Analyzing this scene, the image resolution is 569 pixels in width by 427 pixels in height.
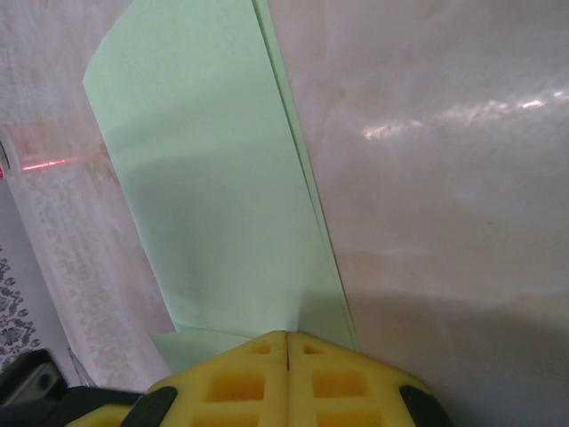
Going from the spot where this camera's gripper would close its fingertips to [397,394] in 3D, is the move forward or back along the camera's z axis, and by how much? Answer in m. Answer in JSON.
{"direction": "back", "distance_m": 0.032}

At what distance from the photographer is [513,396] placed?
0.176 ft

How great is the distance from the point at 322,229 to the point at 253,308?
42 millimetres

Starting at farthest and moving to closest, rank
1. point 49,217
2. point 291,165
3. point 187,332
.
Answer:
point 49,217 → point 187,332 → point 291,165

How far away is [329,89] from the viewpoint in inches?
2.40

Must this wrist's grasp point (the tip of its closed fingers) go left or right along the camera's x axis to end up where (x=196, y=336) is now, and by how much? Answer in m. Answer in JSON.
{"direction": "left", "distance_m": 0.036}

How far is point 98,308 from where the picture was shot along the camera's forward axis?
0.294m

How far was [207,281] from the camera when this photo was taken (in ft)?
0.391

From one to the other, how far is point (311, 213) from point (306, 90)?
2.4 centimetres

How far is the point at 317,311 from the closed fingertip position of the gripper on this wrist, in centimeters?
1.9

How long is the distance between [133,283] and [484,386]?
6.86 inches

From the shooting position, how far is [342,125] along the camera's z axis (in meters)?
0.061

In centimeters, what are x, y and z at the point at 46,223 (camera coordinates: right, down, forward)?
(-25.0, 0.7, 36.3)

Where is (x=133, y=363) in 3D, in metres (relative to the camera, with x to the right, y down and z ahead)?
(-0.111, 0.108, 0.256)

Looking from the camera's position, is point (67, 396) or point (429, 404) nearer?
point (429, 404)

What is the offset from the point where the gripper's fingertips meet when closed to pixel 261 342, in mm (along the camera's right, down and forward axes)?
(-6, -6, -11)

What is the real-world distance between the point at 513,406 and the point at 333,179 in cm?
4.7

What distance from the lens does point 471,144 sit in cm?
4.7

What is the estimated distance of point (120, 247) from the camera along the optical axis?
185mm

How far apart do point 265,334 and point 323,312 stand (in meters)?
0.017

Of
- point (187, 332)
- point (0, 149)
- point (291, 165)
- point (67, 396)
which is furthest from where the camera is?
point (0, 149)

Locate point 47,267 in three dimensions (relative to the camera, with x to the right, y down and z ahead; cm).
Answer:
(-32.9, 6.9, 48.0)

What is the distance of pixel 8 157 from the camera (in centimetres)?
42.9

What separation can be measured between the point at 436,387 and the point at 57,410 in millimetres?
112

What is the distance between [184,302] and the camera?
14.1cm

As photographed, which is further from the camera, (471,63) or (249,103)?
(249,103)
